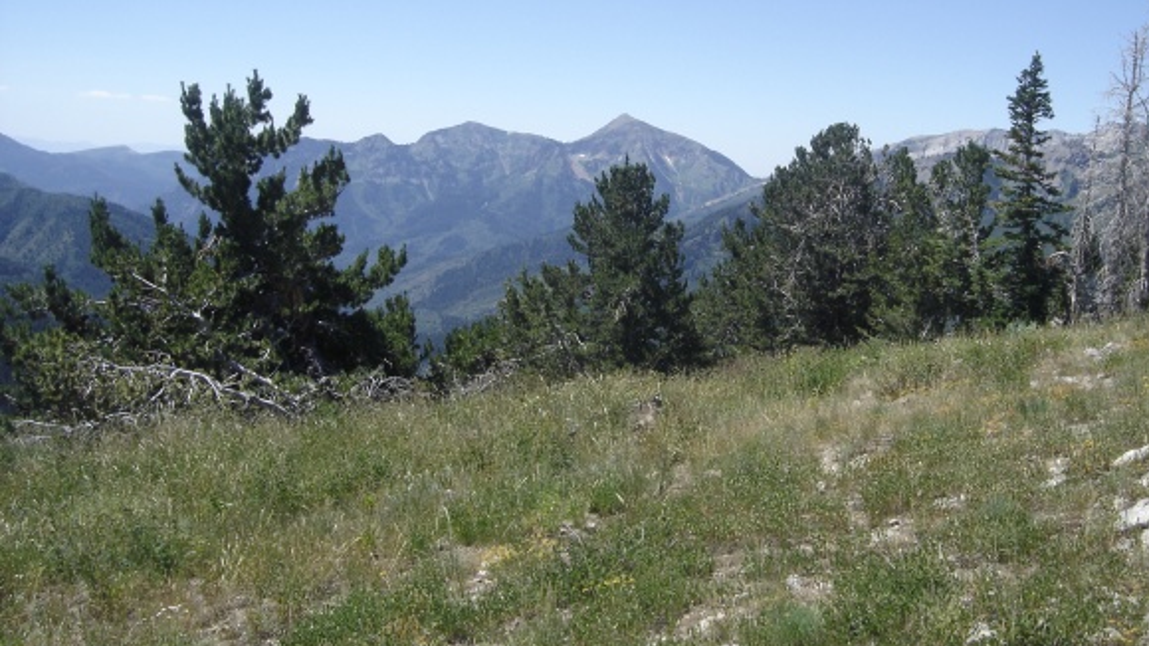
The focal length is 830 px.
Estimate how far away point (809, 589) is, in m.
4.707
